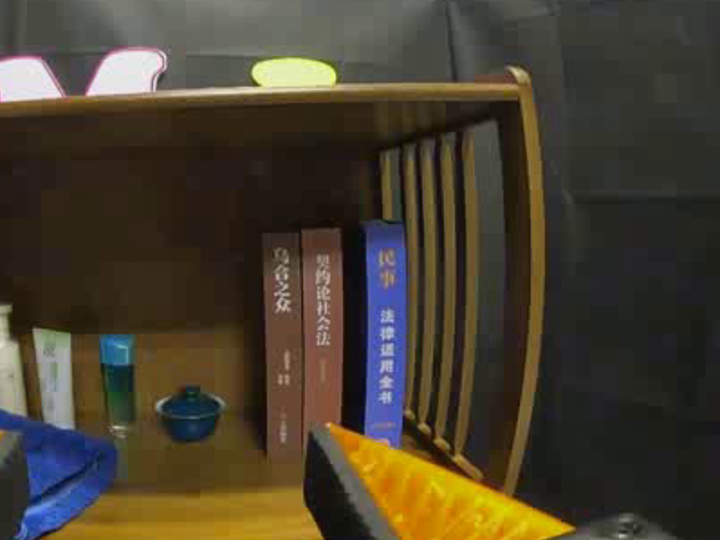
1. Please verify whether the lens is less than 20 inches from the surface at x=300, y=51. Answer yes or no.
no
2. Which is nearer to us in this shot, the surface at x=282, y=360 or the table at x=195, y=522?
the table at x=195, y=522
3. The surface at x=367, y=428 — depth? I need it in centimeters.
59.2 centimeters
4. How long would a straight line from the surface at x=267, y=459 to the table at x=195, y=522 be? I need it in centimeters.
14.4 centimeters
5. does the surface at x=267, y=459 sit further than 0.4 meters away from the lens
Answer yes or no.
yes
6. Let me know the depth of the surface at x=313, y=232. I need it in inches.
22.8 inches
